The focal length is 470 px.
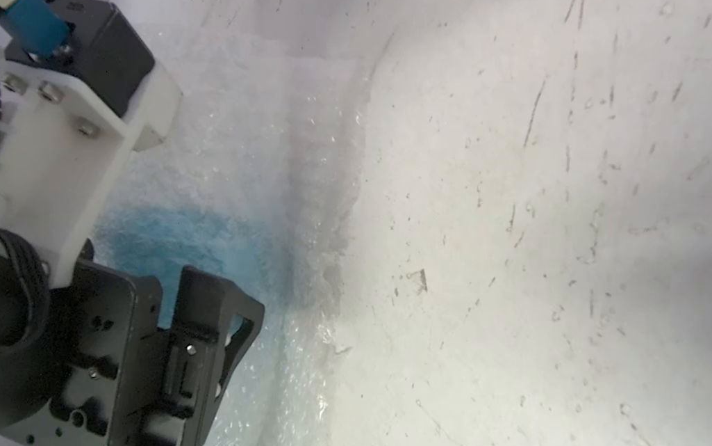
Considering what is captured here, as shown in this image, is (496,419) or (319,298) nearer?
(496,419)

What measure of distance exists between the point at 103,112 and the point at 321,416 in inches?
6.41

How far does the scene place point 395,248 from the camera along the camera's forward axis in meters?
0.204

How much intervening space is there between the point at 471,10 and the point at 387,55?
48 millimetres

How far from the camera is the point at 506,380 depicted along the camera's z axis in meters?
0.155

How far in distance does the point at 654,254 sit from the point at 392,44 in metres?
0.138

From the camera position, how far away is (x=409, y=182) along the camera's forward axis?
0.198 m

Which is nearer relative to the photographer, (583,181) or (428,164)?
(583,181)

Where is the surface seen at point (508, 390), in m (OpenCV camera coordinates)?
(0.053, 0.054, 0.155)

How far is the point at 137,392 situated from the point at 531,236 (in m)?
0.153

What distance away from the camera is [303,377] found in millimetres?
263

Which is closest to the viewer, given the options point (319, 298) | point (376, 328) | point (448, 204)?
point (448, 204)

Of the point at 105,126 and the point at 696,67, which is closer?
the point at 696,67

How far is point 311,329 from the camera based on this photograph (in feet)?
0.842

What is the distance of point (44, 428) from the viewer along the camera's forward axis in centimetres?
18.3

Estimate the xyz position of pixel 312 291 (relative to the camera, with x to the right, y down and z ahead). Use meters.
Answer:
(-0.021, 0.035, 0.257)

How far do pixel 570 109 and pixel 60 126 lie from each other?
0.583 ft

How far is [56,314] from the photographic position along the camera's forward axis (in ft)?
0.592

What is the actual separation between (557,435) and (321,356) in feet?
0.447

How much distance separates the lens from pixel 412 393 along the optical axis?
19.3cm

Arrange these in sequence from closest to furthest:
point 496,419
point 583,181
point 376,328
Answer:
point 583,181 < point 496,419 < point 376,328

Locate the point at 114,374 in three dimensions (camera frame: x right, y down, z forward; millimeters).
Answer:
(-83, 50, 176)

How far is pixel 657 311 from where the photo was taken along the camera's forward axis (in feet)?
0.382
